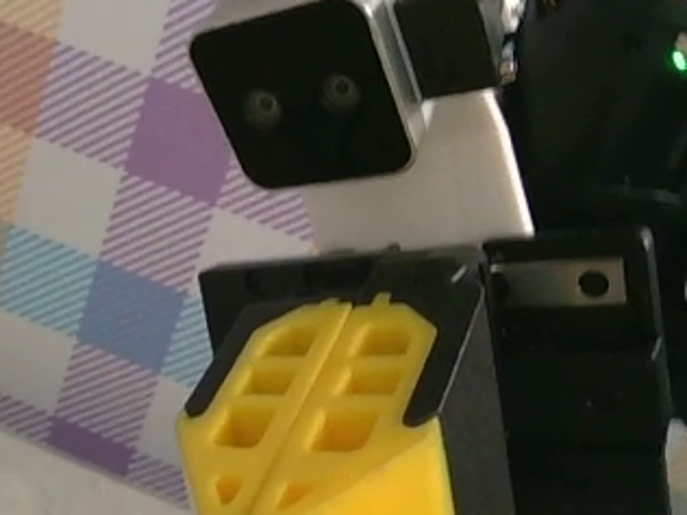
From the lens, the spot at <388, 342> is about 0.164 metres away.
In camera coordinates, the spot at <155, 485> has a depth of 0.829 metres.
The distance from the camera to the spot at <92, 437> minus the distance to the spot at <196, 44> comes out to 0.642 metres.
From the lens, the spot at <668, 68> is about 0.231 metres away.
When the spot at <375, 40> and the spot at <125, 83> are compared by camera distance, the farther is the spot at <125, 83>.
